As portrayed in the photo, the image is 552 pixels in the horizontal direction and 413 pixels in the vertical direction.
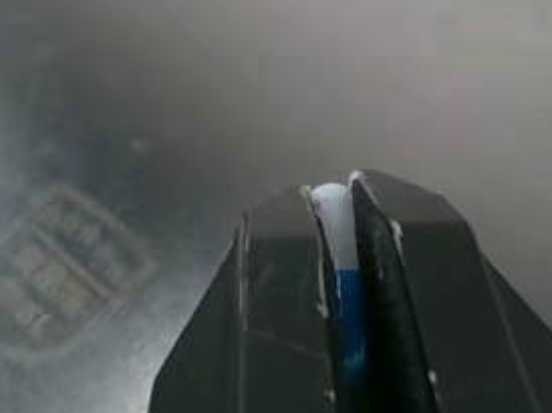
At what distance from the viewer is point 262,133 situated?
0.371ft

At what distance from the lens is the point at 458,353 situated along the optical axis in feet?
0.214

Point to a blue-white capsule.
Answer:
[343, 297]

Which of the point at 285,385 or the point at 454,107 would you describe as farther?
the point at 454,107

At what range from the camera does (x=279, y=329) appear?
0.068m

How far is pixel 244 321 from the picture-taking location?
0.226ft

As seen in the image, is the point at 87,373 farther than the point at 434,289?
Yes

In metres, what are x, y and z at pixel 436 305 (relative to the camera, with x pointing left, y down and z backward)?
(-0.014, 0.008, -0.069)

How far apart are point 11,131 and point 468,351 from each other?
0.251 ft

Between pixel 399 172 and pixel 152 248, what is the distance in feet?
0.118

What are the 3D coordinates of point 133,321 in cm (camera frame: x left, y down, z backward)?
(1.9, 1.5, -10.3)

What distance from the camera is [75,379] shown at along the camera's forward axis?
0.331 feet

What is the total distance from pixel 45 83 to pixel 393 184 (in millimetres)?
55

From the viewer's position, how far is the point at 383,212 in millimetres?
84

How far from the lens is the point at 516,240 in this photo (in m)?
0.106

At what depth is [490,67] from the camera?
0.117m
